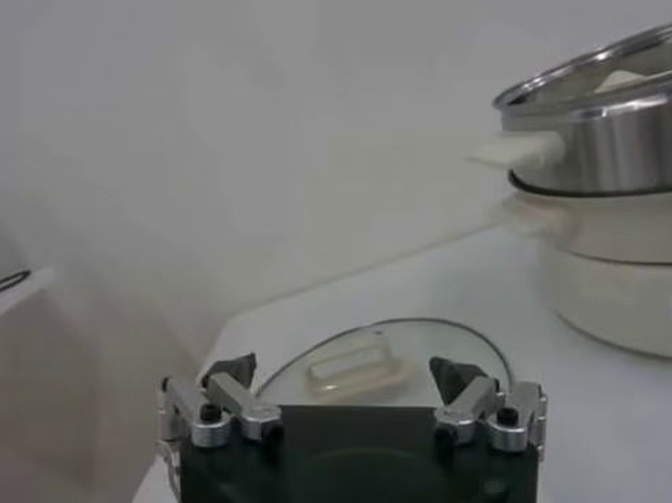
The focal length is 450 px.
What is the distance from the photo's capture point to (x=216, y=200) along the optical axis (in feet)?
2.380

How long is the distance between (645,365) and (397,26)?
0.509 meters

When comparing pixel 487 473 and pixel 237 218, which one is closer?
pixel 487 473

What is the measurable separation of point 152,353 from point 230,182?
0.368m

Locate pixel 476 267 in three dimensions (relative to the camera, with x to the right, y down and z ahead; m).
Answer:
(0.193, 0.022, 0.619)

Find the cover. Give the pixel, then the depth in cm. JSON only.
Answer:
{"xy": [355, 365], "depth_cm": 41.7}

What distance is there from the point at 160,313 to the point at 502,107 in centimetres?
66.4

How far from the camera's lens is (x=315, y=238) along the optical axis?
741mm

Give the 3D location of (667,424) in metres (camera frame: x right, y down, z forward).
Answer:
(0.231, 0.120, 0.313)

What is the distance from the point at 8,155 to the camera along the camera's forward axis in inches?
28.09

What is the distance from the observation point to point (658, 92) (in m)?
0.277

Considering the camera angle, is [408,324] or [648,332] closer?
[648,332]

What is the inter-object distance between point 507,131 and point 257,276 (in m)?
0.499

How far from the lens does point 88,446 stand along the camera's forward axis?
920 millimetres

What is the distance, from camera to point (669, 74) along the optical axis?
273mm

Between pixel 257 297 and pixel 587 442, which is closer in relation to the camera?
pixel 587 442

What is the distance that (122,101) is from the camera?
67.7 centimetres

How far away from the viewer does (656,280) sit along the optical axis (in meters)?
0.329
